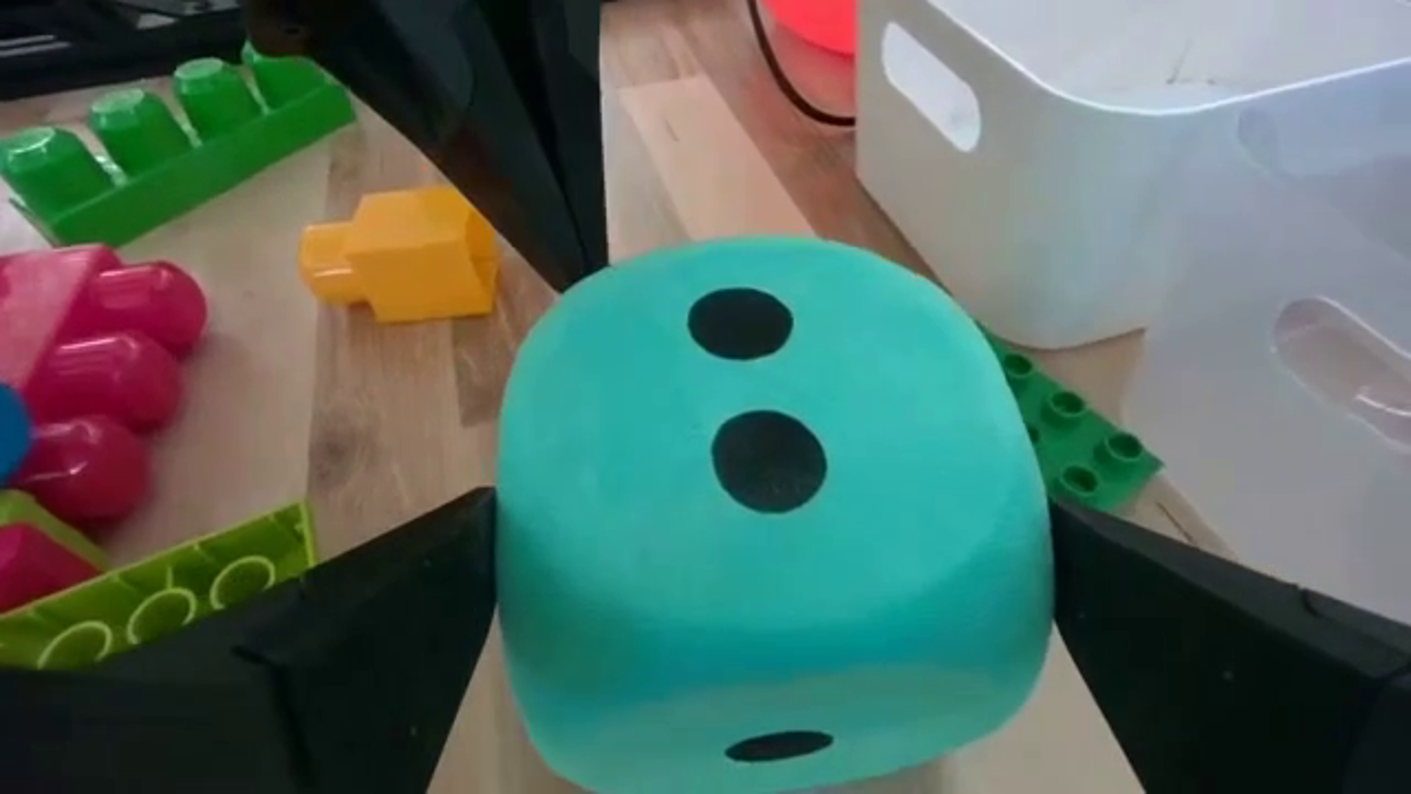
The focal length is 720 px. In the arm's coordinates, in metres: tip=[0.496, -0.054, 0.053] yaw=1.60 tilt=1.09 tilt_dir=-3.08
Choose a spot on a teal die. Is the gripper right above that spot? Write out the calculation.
Teal die: at (777, 563)
Going straight down, the gripper lands at: (776, 521)
Error right in the picture ≈ 0.000 m
Error up in the picture ≈ -0.012 m
Picture right, in the arm's axes = (cos(yaw), sin(yaw)) = (cos(1.60), sin(1.60)) = (-0.029, 1.000)
Picture up, in the arm's axes = (-sin(yaw), cos(yaw)) = (-1.000, -0.029)
Move = error right × picture right + error up × picture up = 0.000 × (-0.029, 1.000) + (-0.012) × (-1.000, -0.029) = (0.012, 0.000) m
New position = tip + move = (0.496, -0.054) + (0.012, 0.000) = (0.508, -0.054) m
Length of the move = √(0.012² + 0.000²) = 0.012 m
Lined up (within 0.02 m)? 0.012 < 0.02, so yes
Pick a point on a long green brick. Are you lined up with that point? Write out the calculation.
Long green brick: at (91, 197)
Going straight down, the gripper lands at: (776, 521)
Error right in the picture ≈ -0.241 m
Error up in the picture ≈ 0.170 m
Picture right, in the arm's axes = (cos(yaw), sin(yaw)) = (cos(1.60), sin(1.60)) = (-0.029, 1.000)
Picture up, in the arm's axes = (-sin(yaw), cos(yaw)) = (-1.000, -0.029)
Move = error right × picture right + error up × picture up = -0.241 × (-0.029, 1.000) + 0.170 × (-1.000, -0.029) = (-0.163, -0.246) m
New position = tip + move = (0.496, -0.054) + (-0.163, -0.246) = (0.333, -0.300) m
Length of the move = √((-0.163)² + (-0.246)²) = 0.295 m
Lined up (within 0.02 m)? 0.295 ≥ 0.02, so no
